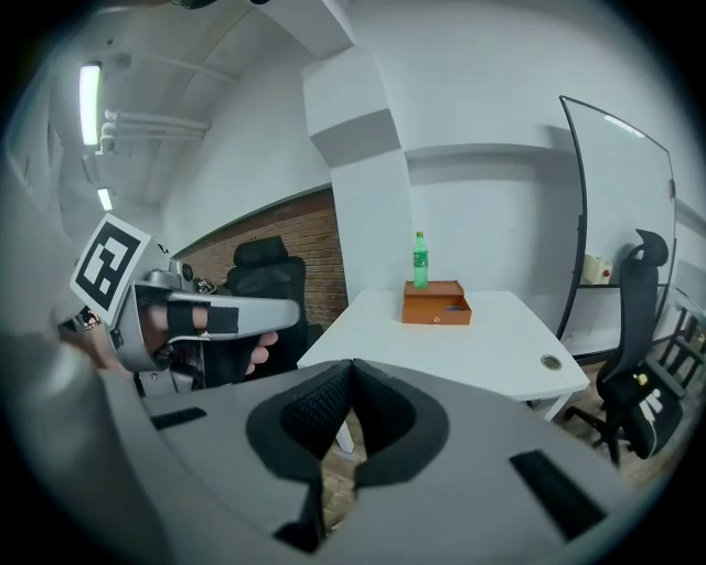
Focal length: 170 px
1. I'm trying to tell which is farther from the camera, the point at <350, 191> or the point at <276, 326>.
point at <350, 191>
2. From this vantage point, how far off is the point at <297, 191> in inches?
40.5
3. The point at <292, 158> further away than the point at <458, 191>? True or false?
true
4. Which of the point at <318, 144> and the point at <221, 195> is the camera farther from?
point at <221, 195>
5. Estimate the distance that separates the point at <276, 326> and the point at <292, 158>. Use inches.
49.8
